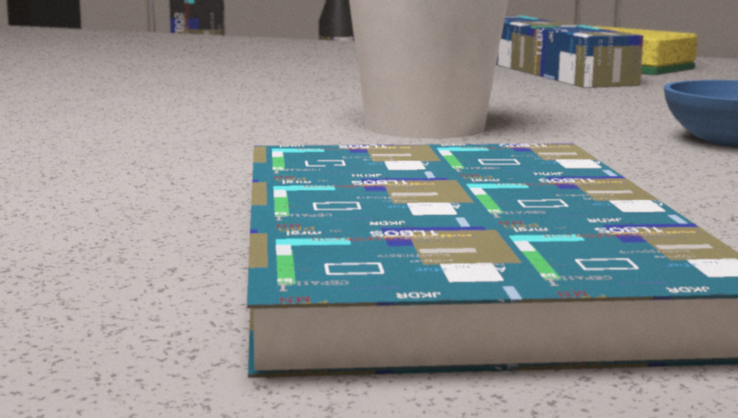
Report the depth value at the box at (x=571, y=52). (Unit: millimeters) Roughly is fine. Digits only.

746

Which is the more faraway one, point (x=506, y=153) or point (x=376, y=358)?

point (x=506, y=153)

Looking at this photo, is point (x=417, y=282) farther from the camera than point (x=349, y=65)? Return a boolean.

False

